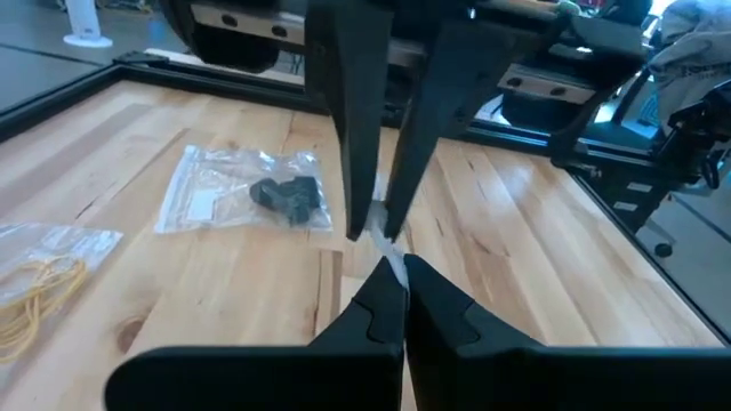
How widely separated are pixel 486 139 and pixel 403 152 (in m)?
0.544

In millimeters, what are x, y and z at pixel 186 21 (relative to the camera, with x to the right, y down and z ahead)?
(-72, -74, 145)

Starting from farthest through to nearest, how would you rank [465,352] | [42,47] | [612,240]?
[42,47] → [612,240] → [465,352]

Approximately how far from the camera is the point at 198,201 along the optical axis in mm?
358

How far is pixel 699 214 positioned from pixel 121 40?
4079 millimetres

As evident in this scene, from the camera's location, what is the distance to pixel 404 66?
0.153 m

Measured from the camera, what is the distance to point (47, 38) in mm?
2592

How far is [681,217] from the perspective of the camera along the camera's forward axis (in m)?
2.053

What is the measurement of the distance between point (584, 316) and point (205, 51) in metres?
0.362

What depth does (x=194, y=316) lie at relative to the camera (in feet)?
0.842

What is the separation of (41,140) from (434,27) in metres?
0.448

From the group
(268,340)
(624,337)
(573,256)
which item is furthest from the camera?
(573,256)

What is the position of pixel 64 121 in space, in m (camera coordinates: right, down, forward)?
(-0.357, -0.103, 0.430)

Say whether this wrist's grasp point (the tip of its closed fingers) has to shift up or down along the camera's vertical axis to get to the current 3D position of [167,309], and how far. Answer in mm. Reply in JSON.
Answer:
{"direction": "down", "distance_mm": 51}

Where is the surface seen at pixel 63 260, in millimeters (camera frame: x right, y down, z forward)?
(-226, 38, 271)

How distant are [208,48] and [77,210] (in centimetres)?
24.9

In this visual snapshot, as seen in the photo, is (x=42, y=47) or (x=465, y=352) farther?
(x=42, y=47)

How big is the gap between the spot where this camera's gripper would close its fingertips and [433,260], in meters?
0.257

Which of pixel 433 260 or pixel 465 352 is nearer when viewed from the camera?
pixel 465 352

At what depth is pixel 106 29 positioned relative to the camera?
2977mm

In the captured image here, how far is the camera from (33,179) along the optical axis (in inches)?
13.31

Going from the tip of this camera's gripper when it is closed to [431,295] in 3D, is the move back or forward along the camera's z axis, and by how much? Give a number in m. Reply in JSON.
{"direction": "back", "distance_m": 0.032}

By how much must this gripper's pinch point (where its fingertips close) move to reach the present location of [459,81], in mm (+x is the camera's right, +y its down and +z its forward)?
(22, -64, 20)

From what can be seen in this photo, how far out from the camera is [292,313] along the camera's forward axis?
0.906 ft

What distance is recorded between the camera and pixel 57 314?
0.778ft

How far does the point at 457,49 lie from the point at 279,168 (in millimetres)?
338

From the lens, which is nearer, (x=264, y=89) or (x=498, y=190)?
(x=498, y=190)
